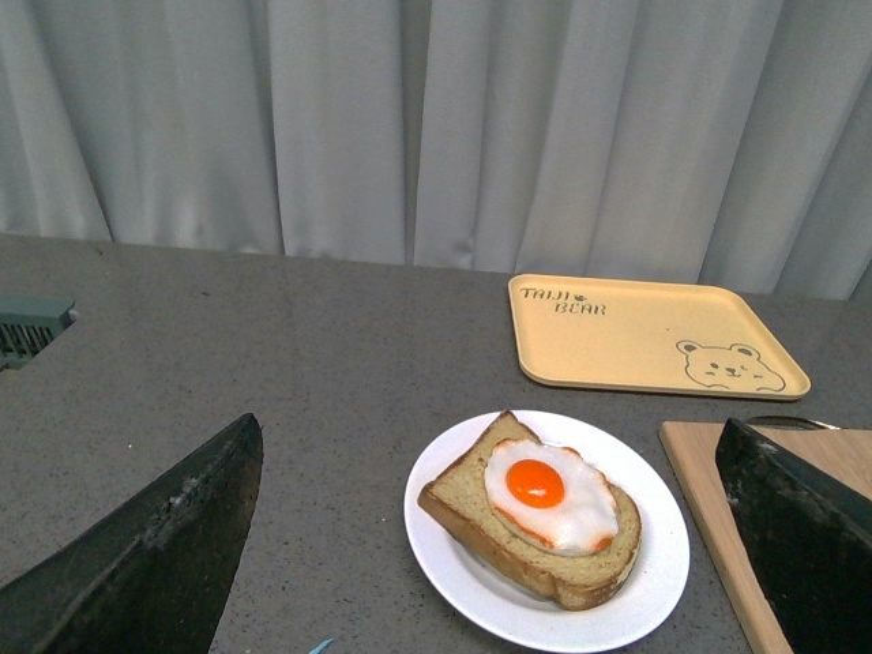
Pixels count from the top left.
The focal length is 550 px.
Prompt: Give the lateral move that would center the gripper on the plate at (492, 600). In millimetres, please.
Response: Something like 25 millimeters to the right.

Prompt: Along the gripper's own up/down axis, how far is the plate at (492, 600) from the gripper's pointing line (millimetres)?
Response: A correction of 241 millimeters down.

Prompt: How much farther forward along the tool axis is the plate at (492, 600) than the fingertips (millimetres)?
Response: 128 millimeters.

